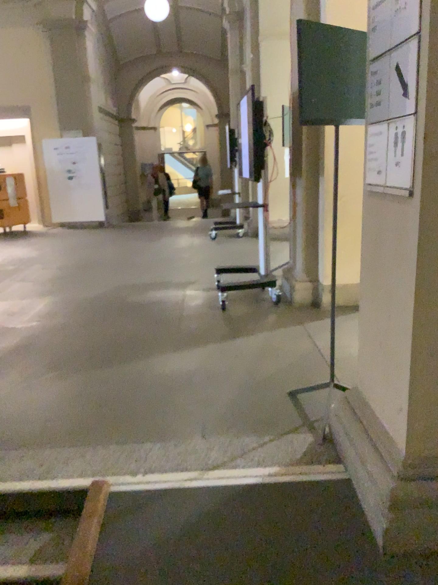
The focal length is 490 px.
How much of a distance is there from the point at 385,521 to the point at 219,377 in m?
1.47

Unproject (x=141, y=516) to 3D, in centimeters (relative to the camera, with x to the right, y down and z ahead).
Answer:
(-29, 87, 186)

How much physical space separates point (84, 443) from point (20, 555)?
574 millimetres

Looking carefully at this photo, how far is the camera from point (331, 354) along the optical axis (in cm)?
255

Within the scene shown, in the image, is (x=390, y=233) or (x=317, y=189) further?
(x=317, y=189)

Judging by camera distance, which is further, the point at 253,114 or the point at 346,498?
the point at 253,114

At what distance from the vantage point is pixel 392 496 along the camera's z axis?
167cm

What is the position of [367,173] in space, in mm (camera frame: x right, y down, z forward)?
(578, -435, 1901)

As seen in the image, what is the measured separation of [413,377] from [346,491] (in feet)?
2.20

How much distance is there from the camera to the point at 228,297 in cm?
464

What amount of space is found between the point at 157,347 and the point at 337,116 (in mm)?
2089

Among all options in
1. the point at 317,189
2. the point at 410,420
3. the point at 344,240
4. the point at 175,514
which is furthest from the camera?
the point at 317,189

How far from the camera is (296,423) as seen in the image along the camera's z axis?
2.45 meters

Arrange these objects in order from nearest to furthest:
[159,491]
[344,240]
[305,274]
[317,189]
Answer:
1. [159,491]
2. [344,240]
3. [317,189]
4. [305,274]

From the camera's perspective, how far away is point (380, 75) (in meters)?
1.69

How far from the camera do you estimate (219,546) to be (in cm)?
171

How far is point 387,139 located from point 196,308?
115 inches

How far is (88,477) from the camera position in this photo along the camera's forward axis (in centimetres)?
209

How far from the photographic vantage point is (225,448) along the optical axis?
2264 millimetres

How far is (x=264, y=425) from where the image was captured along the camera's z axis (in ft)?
8.02

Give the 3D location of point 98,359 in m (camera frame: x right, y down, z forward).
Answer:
(-0.83, 0.50, 3.40)

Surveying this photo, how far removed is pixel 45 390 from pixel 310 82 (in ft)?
7.35

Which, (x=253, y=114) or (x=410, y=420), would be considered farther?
(x=253, y=114)
